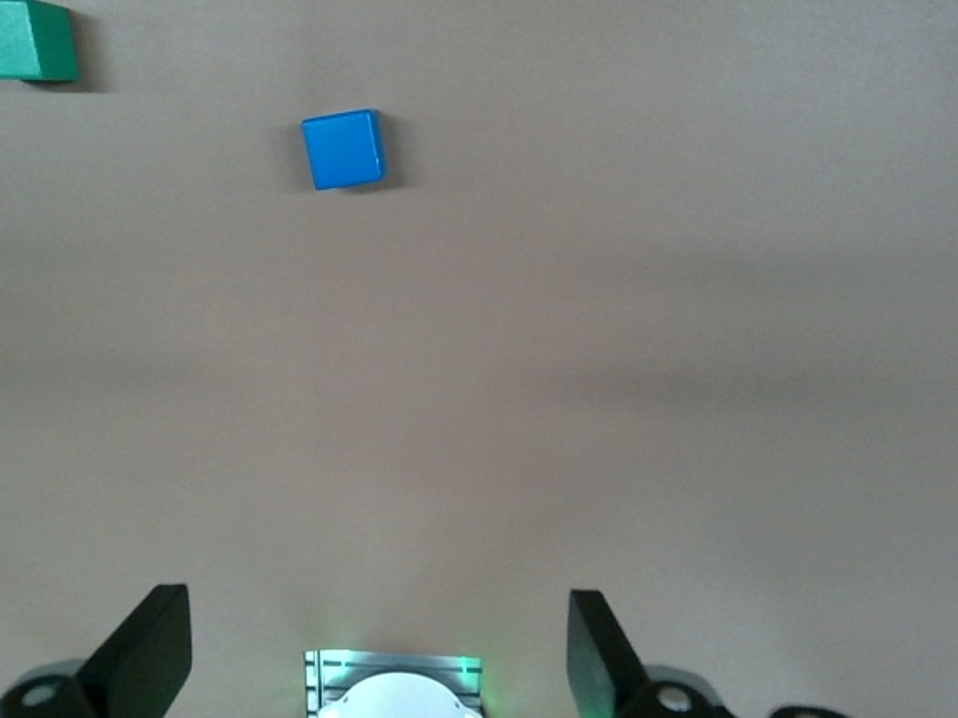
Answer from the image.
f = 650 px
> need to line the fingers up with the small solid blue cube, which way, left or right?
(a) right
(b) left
b
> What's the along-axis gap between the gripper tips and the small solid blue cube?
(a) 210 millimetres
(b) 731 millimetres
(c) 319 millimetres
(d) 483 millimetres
c
